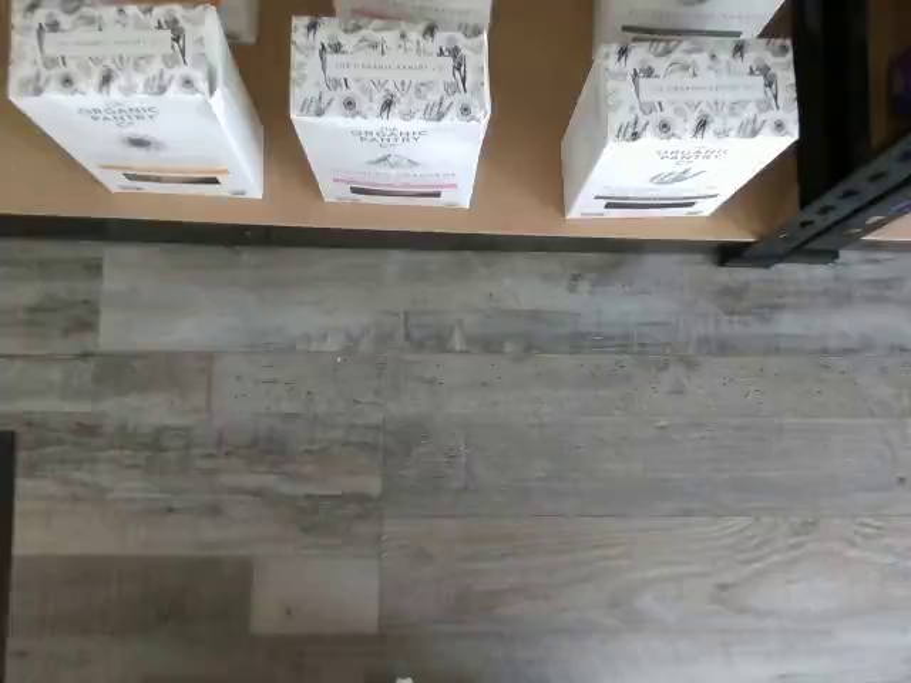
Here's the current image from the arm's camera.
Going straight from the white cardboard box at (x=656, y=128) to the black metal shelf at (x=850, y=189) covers 0.16 m.
